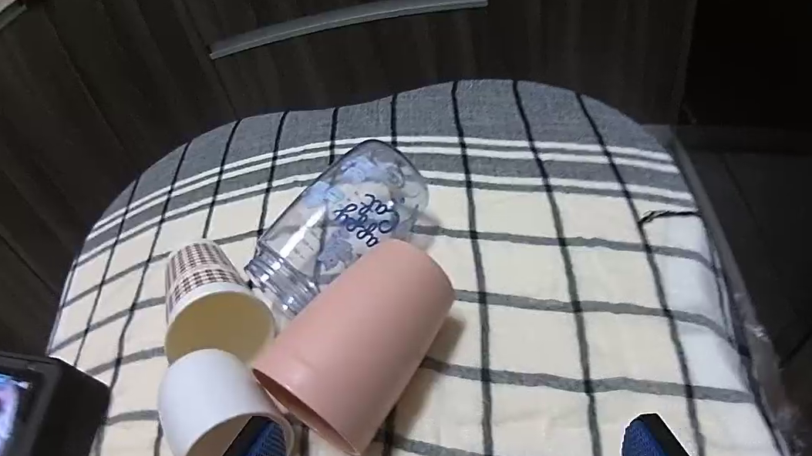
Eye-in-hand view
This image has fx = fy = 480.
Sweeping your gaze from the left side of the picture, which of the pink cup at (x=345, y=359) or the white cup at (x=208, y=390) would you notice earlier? the white cup
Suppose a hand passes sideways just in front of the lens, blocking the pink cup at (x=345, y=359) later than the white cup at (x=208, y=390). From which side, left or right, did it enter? left
